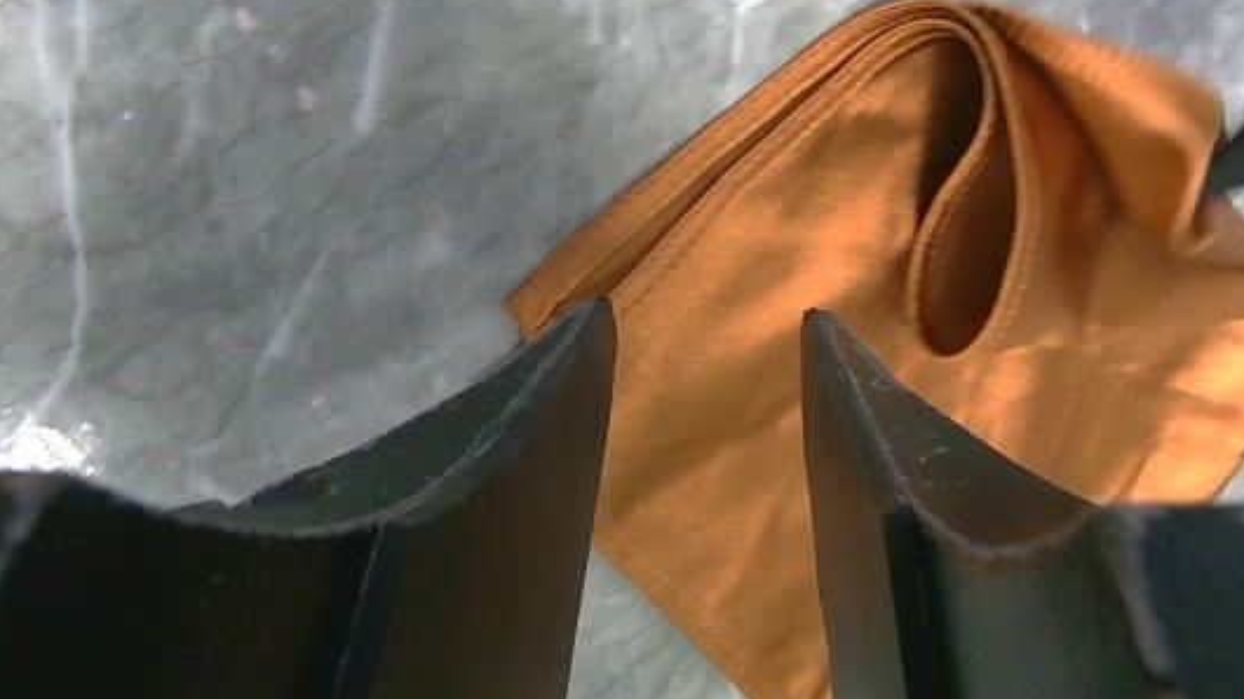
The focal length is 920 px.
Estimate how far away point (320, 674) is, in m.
0.056
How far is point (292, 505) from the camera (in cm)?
6.9
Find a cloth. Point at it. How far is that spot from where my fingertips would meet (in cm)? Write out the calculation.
Where the fingertips would meet: pixel (704, 328), depth ≈ 14.9 cm
Cloth: pixel (965, 177), depth ≈ 23.4 cm
Forward = object depth - fingertip depth = 23.4 - 14.9 = 8.5 cm
Right of the fingertips ≈ 6.3 cm
Down from the fingertips ≈ -2.8 cm
Distance = √(forward² + right² + down²) = √(8.5² + 6.3² + (-2.8)²) = 10.9 cm
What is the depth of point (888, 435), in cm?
9.2
